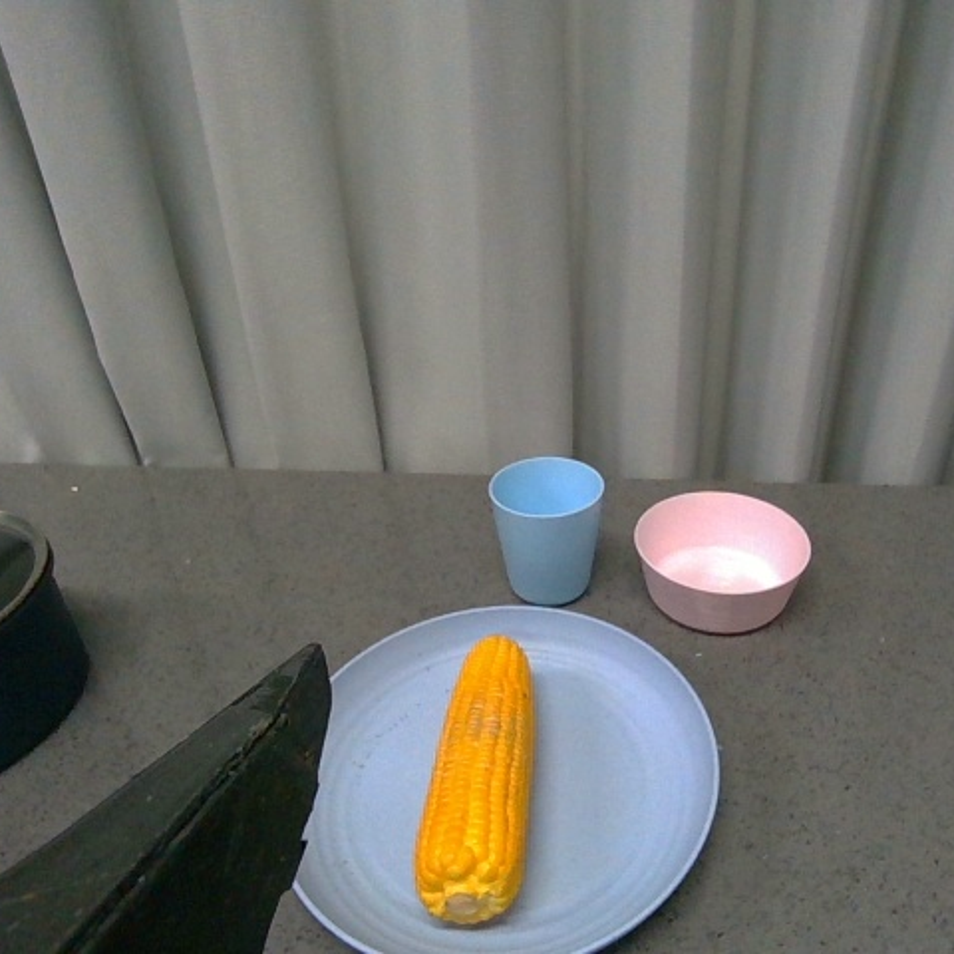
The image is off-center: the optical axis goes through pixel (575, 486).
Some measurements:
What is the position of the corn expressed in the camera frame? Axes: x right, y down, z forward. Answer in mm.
(-45, 153, 337)
